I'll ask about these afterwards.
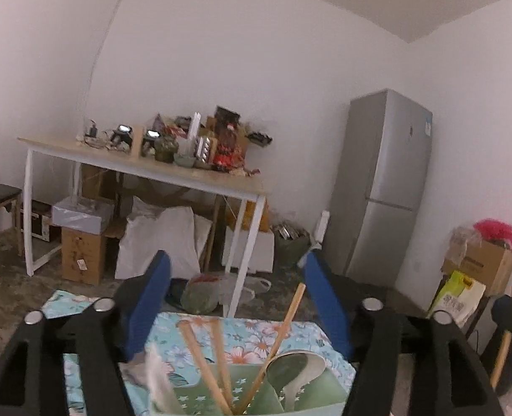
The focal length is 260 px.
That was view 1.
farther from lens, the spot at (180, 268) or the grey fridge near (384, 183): grey fridge near (384, 183)
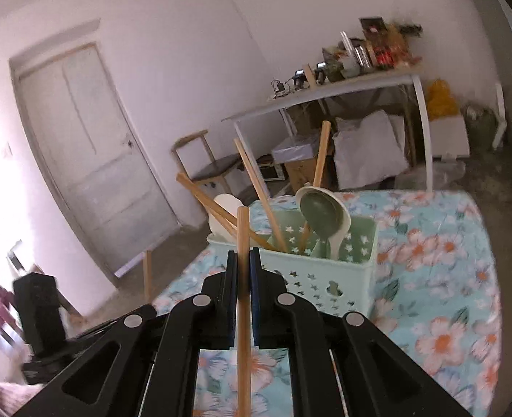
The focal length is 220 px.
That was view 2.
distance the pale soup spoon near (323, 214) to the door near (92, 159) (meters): 1.86
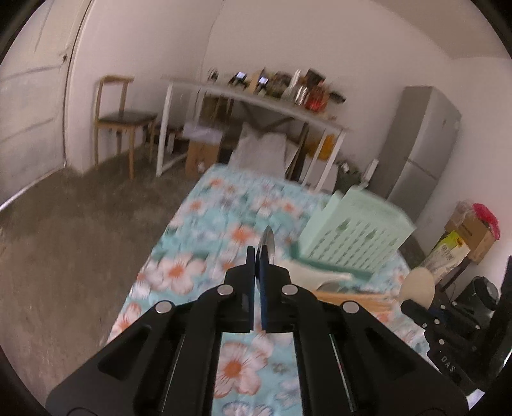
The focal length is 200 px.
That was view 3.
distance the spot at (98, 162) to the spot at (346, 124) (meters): 2.53
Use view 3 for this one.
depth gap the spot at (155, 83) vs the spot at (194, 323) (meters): 1.39
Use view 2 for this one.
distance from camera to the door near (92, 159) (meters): 1.40
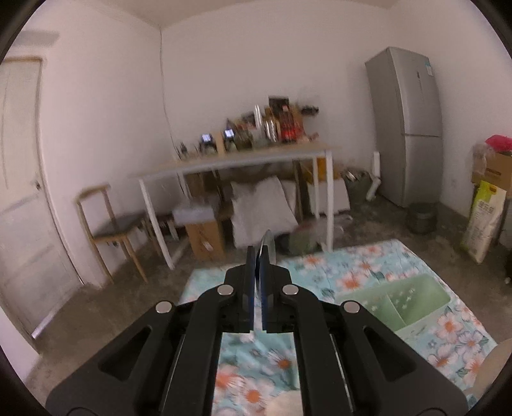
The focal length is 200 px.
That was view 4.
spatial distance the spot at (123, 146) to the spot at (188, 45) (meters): 1.57
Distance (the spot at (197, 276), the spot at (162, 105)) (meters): 2.43
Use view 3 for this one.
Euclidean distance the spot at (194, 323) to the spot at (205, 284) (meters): 0.18
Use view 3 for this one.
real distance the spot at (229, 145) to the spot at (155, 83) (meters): 1.06
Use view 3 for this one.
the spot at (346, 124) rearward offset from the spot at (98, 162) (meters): 0.83
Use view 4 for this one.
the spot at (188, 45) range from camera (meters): 1.81
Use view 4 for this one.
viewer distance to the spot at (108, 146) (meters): 1.33
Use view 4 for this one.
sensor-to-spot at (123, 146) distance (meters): 1.50
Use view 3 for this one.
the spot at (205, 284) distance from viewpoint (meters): 0.22
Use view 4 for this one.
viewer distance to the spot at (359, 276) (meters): 0.34
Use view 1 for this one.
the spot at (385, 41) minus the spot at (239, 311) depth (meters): 0.87
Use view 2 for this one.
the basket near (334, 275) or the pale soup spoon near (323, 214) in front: basket
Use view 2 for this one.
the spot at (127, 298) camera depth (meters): 1.26
